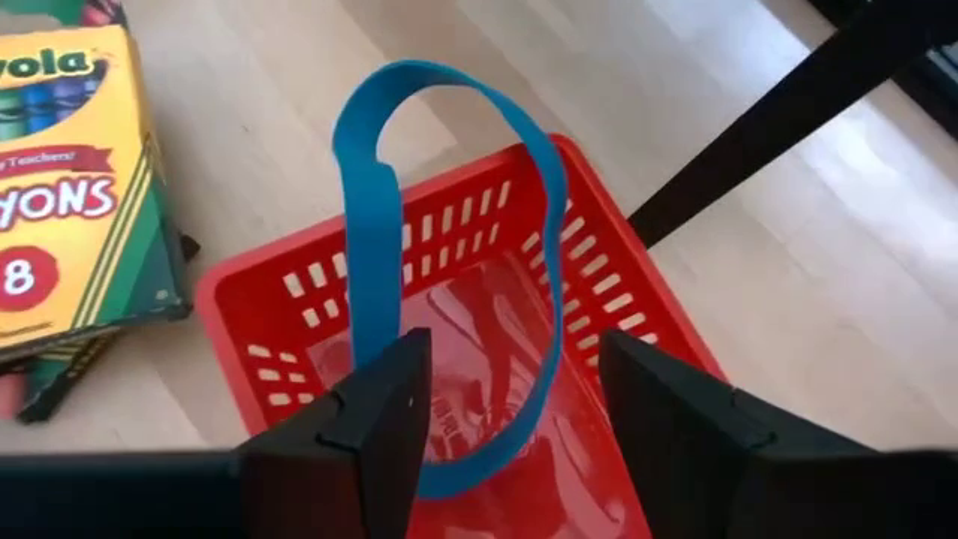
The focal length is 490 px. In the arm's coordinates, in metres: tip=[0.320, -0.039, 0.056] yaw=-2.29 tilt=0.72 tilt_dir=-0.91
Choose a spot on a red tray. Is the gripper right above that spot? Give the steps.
Red tray: pixel (494, 375)
Where the gripper would land: (471, 386)
Gap right in the picture ≈ 0.009 m
Gap up in the picture ≈ 0.004 m
Picture right, in the arm's axes = (cos(yaw), sin(yaw)) = (cos(-2.29), sin(-2.29)) = (-0.659, -0.752)
Picture up, in the arm's axes = (-sin(yaw), cos(yaw)) = (0.752, -0.659)
Move = gap right * picture right + gap up * picture up = 0.009 * (-0.659, -0.752) + 0.004 * (0.752, -0.659) = (-0.003, -0.009) m
Target = tip + move = (0.320, -0.039) + (-0.003, -0.009) = (0.317, -0.048) m
Length of the move = sqrt((-0.003)^2 + (-0.009)^2) = 0.009 m
Lined up (within 0.02 m)? 0.009 < 0.02, so yes
